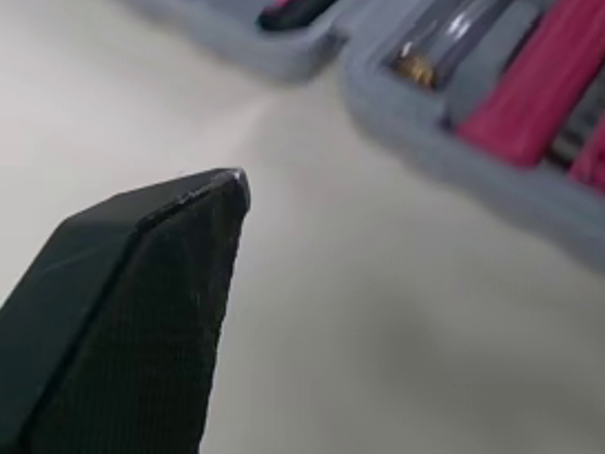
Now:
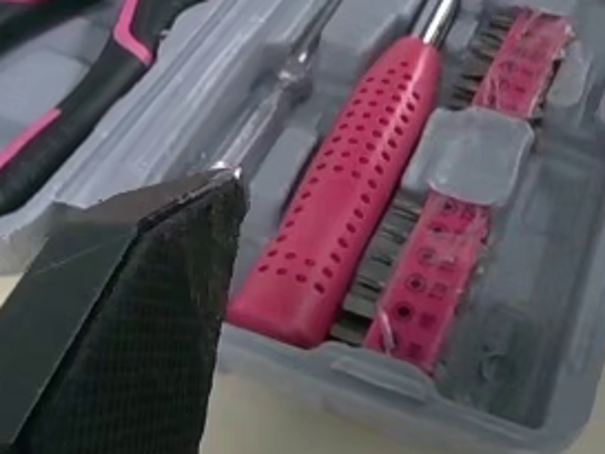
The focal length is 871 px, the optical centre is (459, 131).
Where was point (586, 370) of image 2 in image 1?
out of view
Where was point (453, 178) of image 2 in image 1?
out of view
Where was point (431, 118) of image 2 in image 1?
out of view
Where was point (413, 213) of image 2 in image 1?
out of view
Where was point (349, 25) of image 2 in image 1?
out of view
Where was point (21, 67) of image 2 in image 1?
out of view
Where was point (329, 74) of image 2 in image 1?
out of view
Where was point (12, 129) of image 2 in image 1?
out of view
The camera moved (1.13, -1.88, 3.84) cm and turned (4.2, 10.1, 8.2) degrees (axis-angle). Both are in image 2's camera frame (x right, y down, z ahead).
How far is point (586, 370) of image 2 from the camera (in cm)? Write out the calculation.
Same point in image 1: out of view, so can't triangulate
Estimated depth: about 18.7 cm
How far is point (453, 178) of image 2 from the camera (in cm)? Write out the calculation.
Same point in image 1: out of view, so can't triangulate
Estimated depth: about 21.8 cm
